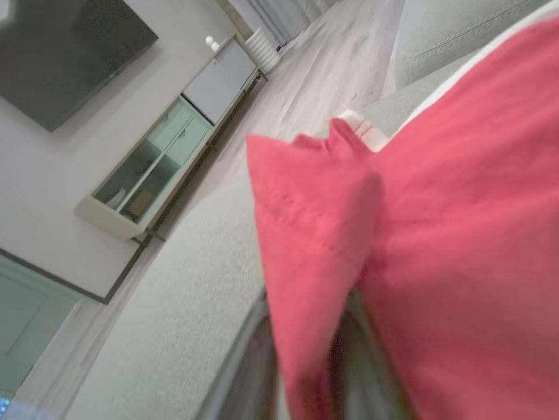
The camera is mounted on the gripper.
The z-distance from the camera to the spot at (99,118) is 210 cm.
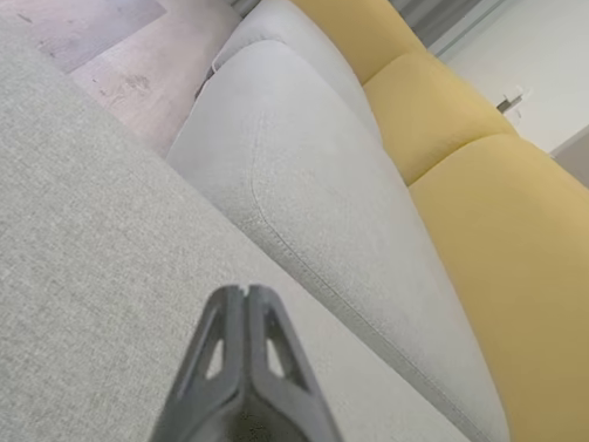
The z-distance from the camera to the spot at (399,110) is 219 cm.
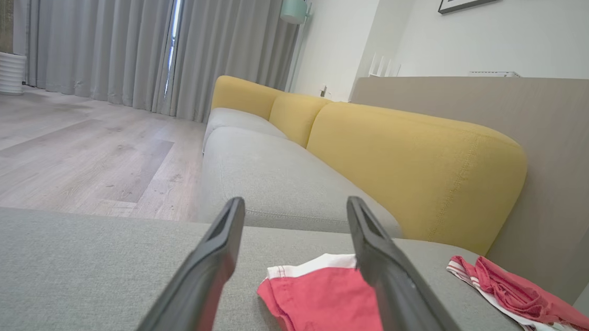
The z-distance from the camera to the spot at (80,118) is 209 cm.
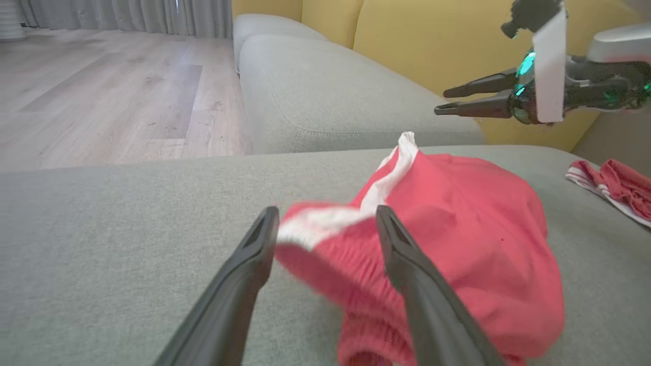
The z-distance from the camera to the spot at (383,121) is 54 cm.
